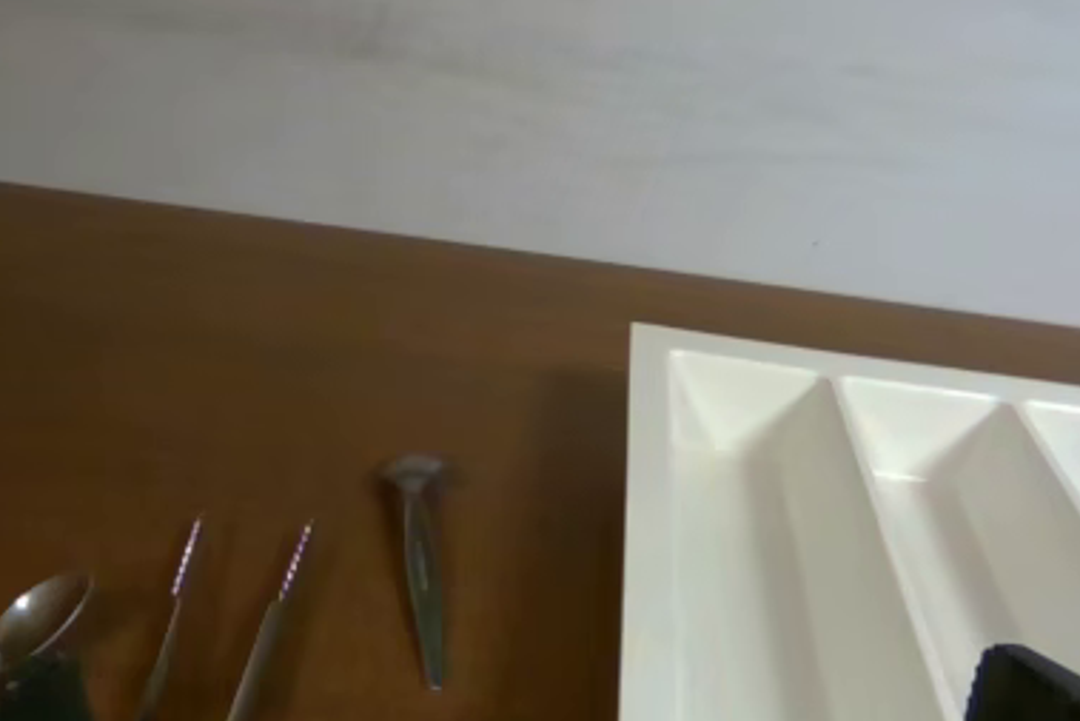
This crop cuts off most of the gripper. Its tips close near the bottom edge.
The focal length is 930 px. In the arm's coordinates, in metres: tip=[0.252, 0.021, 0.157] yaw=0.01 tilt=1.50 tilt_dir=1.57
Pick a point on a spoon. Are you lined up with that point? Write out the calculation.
Spoon: pixel (35, 616)
Where the gripper would land if lowered straight down: below the image
Gap right in the image ≈ -0.148 m
Gap up in the image ≈ 0.157 m
Image right, in the arm's axes = (cos(yaw), sin(yaw)) = (cos(0.01), sin(0.01)) = (1.000, 0.010)
Image up, in the arm's axes = (-sin(yaw), cos(yaw)) = (-0.010, 1.000)
Move = gap right · image right + gap up · image up = -0.148 · (1.000, 0.010) + 0.157 · (-0.010, 1.000) = (-0.150, 0.156) m
New position = tip + move = (0.252, 0.021) + (-0.150, 0.156) = (0.102, 0.177) m
Distance to move = √((-0.150)² + 0.156²) = 0.216 m
Lined up (within 0.02 m)? 0.216 ≥ 0.02, so no
